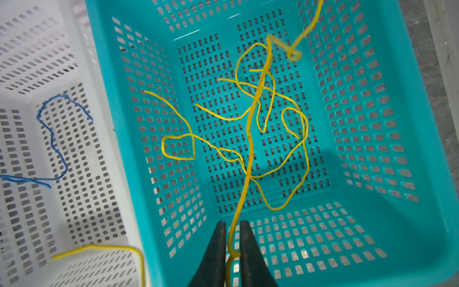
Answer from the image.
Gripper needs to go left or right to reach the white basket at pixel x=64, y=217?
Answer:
left
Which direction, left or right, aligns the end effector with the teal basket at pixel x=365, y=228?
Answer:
right
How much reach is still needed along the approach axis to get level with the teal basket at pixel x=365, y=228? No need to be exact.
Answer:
2 inches
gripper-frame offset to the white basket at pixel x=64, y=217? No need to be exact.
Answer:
left: 11 inches, down: 6 inches and forward: 5 inches
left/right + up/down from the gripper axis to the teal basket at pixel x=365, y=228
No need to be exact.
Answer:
right: 6 inches and down: 3 inches
